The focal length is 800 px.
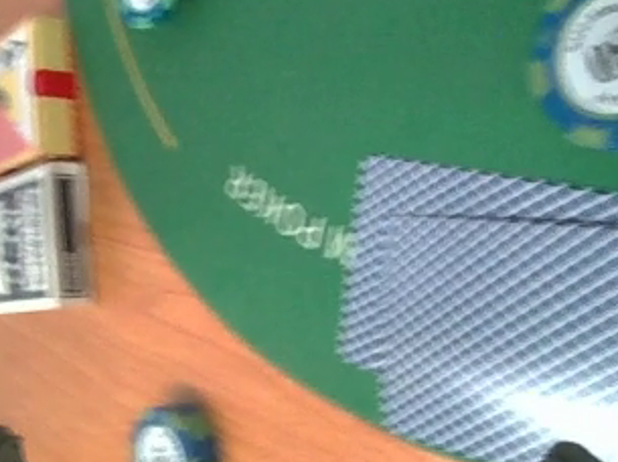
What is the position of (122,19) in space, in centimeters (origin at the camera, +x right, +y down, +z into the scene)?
(-7.9, -8.9, 32.9)

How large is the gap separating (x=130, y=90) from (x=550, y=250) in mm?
198

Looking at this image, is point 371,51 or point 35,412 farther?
point 35,412

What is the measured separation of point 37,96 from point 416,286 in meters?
0.212

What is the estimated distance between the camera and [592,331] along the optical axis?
0.609ft

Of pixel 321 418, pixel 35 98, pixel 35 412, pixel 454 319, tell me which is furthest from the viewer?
pixel 35 412

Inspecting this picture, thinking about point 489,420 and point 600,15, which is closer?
point 600,15

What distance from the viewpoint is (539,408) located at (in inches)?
7.73

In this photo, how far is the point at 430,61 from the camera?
0.712 ft

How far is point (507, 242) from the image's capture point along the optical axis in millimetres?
201

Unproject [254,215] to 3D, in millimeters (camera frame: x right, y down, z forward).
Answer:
(-19, -5, 271)

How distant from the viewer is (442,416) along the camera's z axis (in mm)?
217

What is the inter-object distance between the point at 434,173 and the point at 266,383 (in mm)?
100

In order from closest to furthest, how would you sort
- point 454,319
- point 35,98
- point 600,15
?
point 600,15
point 454,319
point 35,98

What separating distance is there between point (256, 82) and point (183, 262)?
7.7cm

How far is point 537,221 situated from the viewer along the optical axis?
19.5 centimetres

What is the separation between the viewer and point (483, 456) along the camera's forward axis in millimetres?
208

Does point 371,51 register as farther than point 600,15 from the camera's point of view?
Yes

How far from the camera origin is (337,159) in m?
0.243

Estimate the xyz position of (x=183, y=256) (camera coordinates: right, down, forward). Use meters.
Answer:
(-0.048, 0.010, 0.302)

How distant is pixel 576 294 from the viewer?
188mm

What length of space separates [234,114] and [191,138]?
26 millimetres

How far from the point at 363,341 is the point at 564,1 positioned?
11.1cm
